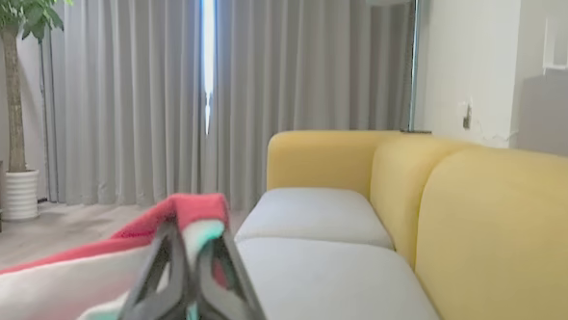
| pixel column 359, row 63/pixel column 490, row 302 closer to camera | pixel column 490, row 302 |
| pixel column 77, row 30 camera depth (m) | 3.69 |
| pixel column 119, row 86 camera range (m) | 3.71 |
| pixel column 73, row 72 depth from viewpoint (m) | 3.71 |
